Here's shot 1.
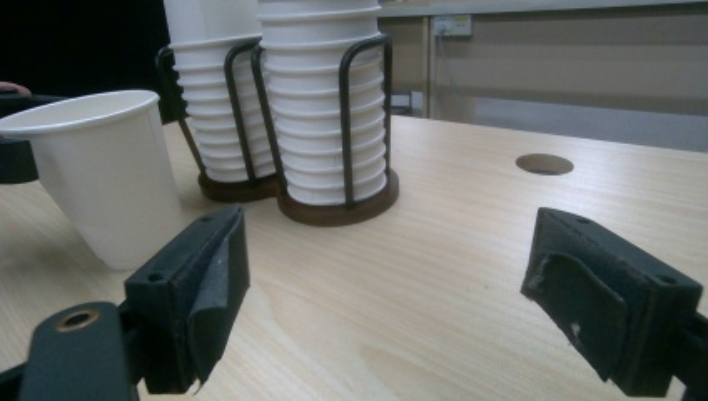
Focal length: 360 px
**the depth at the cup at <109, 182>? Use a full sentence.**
From the viewpoint of this photo, the cup at <109, 182> is 213 millimeters away.

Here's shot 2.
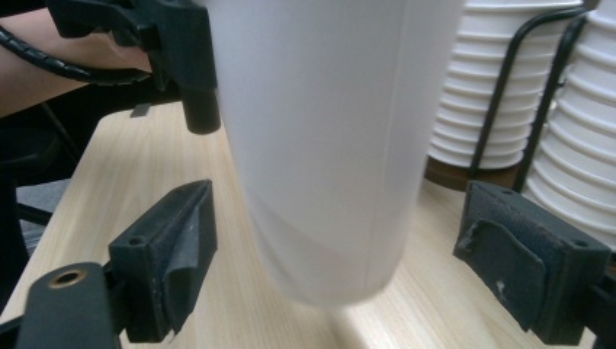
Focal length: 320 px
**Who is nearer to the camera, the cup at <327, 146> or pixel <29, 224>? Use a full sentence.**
Weighing the cup at <327, 146> against pixel <29, 224> for camera distance, the nearer is the cup at <327, 146>.

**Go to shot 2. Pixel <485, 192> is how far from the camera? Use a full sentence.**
The picture puts pixel <485, 192> at a depth of 87 millimeters.

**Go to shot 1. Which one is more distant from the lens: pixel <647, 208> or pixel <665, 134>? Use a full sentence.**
Comparing pixel <647, 208> with pixel <665, 134>, the object at greater depth is pixel <665, 134>.

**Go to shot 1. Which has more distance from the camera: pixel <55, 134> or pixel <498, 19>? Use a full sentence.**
Between pixel <498, 19> and pixel <55, 134>, the object deeper in the scene is pixel <498, 19>.

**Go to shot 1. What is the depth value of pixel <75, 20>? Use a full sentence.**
Seen from the camera, pixel <75, 20> lies at a depth of 915 millimeters.

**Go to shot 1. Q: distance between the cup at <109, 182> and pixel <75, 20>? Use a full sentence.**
The vector from the cup at <109, 182> to pixel <75, 20> has a length of 1002 millimeters.

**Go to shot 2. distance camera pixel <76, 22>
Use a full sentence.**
Relative to the camera, pixel <76, 22> sits at a depth of 113 millimeters.

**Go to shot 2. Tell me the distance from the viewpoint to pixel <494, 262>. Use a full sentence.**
Looking through the camera, pixel <494, 262> is about 83 millimeters away.

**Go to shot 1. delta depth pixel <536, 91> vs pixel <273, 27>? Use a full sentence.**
Pixel <536, 91> is farther from the camera than pixel <273, 27> by 1142 millimeters.

